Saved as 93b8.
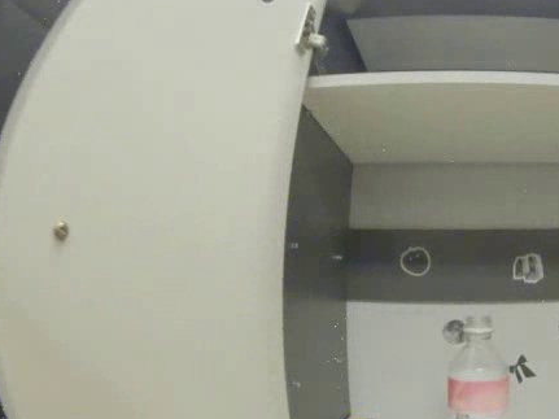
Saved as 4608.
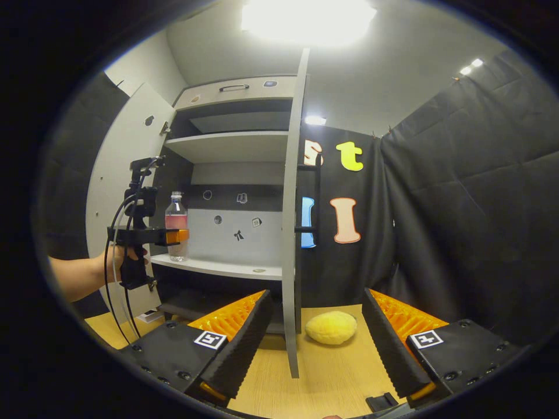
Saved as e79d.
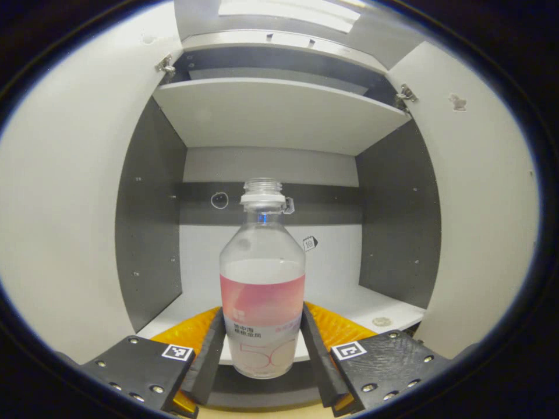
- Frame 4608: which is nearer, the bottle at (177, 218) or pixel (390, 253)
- The bottle at (177, 218)
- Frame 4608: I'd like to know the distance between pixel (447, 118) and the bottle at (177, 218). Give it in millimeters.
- 1385 mm
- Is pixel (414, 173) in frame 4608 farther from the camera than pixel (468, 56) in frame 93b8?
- Yep
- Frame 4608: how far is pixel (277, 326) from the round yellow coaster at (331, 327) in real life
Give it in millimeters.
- 210 mm
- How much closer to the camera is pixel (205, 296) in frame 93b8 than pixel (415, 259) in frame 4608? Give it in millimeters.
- 548 mm
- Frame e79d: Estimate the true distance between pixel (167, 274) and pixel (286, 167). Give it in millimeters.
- 404 mm
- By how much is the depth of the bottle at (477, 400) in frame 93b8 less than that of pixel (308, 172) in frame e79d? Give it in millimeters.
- 128 mm
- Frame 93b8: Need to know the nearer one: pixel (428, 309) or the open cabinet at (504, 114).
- The open cabinet at (504, 114)
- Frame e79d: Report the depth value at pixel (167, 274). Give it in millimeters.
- 312 mm
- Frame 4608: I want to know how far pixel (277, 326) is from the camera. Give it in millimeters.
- 599 mm
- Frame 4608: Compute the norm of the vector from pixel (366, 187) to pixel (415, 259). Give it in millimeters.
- 639 mm
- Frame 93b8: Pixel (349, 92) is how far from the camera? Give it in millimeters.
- 424 mm
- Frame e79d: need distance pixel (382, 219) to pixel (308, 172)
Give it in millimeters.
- 242 mm
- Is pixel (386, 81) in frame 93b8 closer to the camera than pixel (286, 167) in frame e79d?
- Yep
